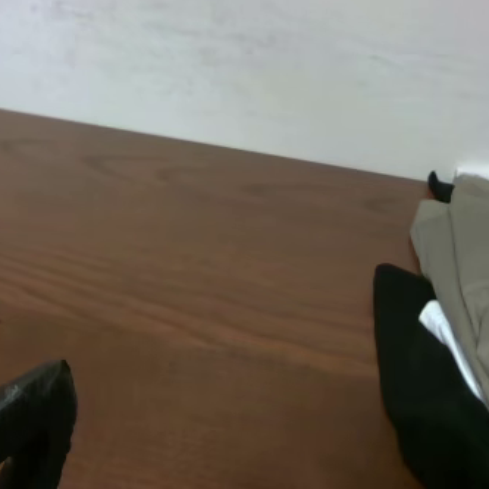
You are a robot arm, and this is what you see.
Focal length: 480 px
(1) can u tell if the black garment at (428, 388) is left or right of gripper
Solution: Right
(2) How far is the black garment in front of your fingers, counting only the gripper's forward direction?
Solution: Approx. 16.7 cm
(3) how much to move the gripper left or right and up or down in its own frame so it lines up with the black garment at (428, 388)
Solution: Right 7.9 cm; down 15.6 cm
